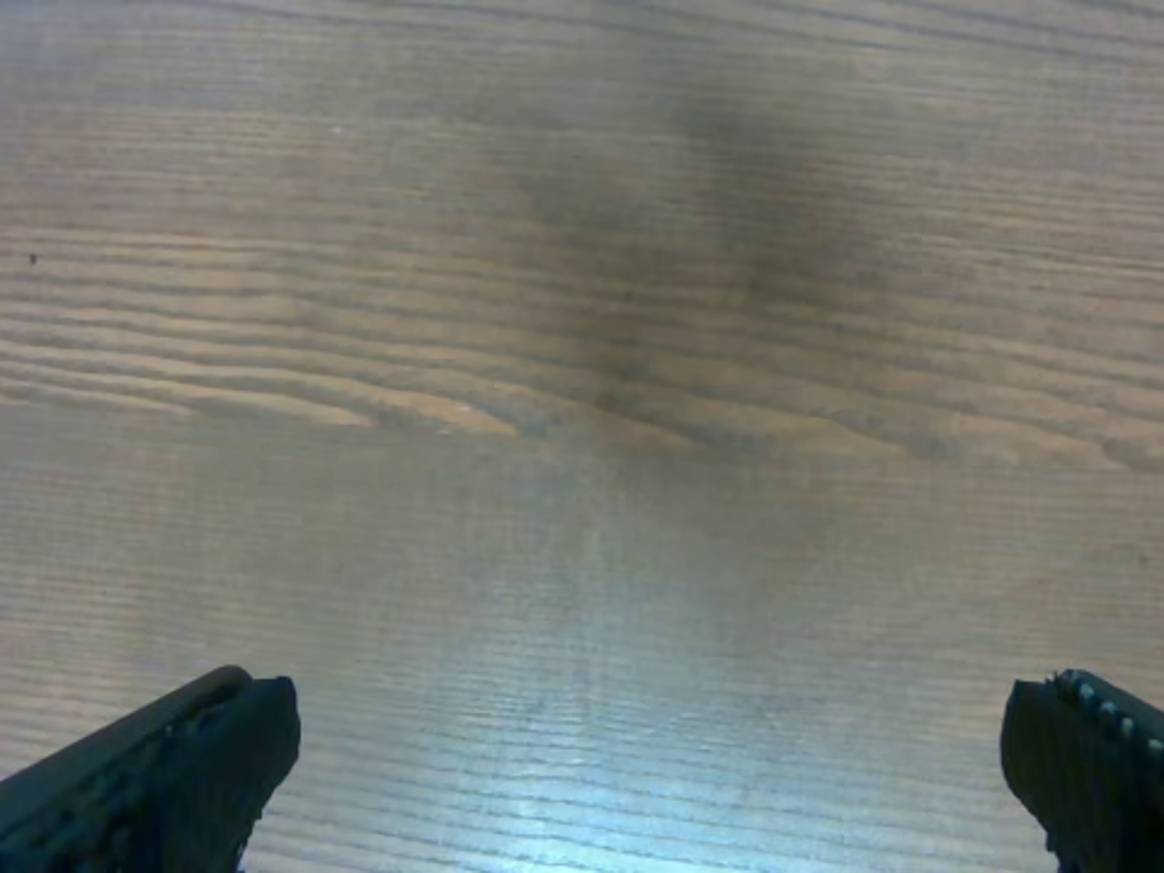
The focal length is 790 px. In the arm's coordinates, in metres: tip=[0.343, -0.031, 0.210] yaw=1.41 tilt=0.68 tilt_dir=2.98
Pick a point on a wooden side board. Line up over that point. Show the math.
Wooden side board: pixel (653, 658)
Spot straight below the gripper: (649, 650)
Gap right in the picture: about 0.001 m
Gap up in the picture: about -0.003 m
Picture right, in the arm's axes = (cos(yaw), sin(yaw)) = (cos(1.41), sin(1.41)) = (0.160, 0.987)
Picture up, in the arm's axes = (-sin(yaw), cos(yaw)) = (-0.987, 0.160)
Move = gap right * picture right + gap up * picture up = 0.001 * (0.160, 0.987) + (-0.003) * (-0.987, 0.160) = (0.003, 0.001) m
Target = tip + move = (0.343, -0.031) + (0.003, 0.001) = (0.346, -0.030) m
Distance to move = sqrt(0.003^2 + 0.001^2) = 0.003 m
Lined up to begin with (within 0.02 m)? 0.003 < 0.02, so yes
